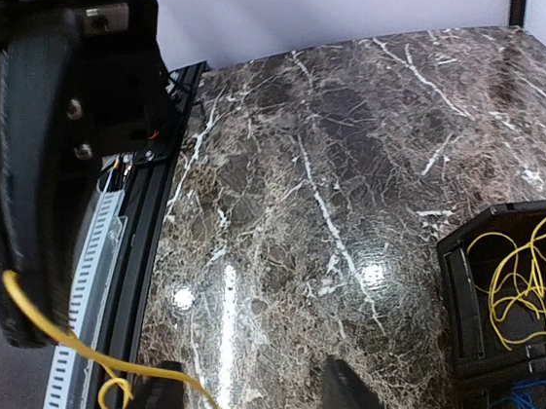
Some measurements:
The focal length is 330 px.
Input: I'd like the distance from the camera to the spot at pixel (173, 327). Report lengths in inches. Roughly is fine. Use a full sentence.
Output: The spot at pixel (173, 327) lies at roughly 12 in from the camera.
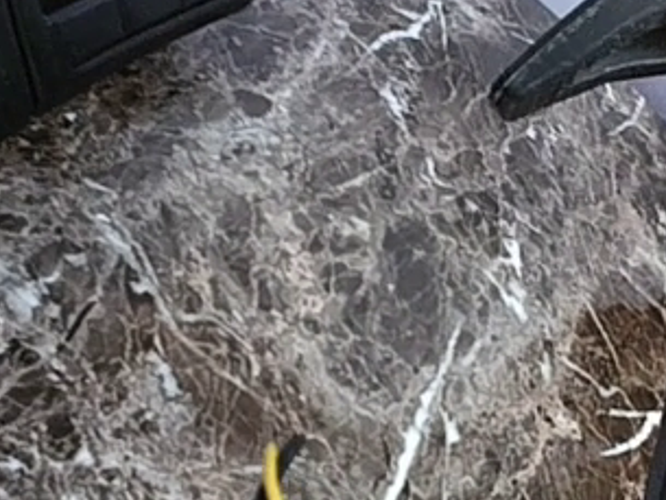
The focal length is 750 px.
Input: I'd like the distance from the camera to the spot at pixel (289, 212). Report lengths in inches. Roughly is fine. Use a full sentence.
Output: The spot at pixel (289, 212) lies at roughly 11 in from the camera.
